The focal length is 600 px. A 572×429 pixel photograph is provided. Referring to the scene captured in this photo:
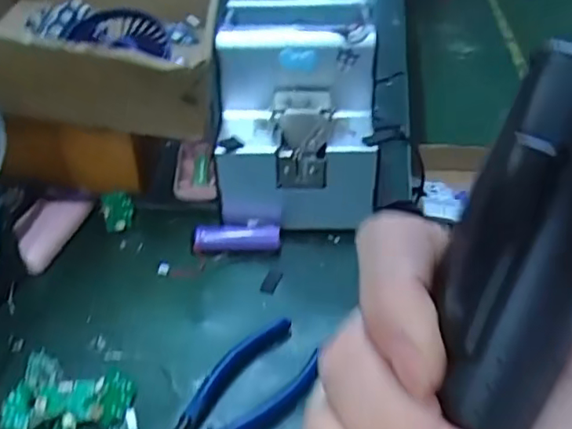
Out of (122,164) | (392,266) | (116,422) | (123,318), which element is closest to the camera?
(392,266)

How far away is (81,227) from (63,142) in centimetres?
7.7

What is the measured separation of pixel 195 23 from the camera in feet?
1.847

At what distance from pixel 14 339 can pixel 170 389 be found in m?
0.115

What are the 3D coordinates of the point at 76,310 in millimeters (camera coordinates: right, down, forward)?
(-146, 67, 426)

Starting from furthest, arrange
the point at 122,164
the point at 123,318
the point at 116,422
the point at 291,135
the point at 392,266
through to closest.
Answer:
the point at 122,164 → the point at 291,135 → the point at 123,318 → the point at 116,422 → the point at 392,266

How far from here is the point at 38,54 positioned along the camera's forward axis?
39.1 centimetres

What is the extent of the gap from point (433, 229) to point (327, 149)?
28.2 centimetres

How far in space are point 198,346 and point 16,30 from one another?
31.8cm

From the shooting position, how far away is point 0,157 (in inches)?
16.18

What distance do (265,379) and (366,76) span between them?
0.240 metres

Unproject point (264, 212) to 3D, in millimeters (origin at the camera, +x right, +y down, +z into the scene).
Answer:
(-17, -2, 478)

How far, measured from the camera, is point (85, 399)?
13.92 inches

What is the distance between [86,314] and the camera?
422 millimetres

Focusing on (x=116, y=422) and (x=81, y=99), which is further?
(x=81, y=99)

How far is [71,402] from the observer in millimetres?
351

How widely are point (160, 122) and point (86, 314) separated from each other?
14.7 centimetres

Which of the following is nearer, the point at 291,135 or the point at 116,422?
the point at 116,422

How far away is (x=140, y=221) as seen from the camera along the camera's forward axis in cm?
50.3

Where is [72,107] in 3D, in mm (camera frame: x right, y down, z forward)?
(-153, -77, 431)

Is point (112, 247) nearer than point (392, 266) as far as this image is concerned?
No

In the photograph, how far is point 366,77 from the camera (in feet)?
1.519

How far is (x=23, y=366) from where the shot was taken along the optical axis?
15.08 inches
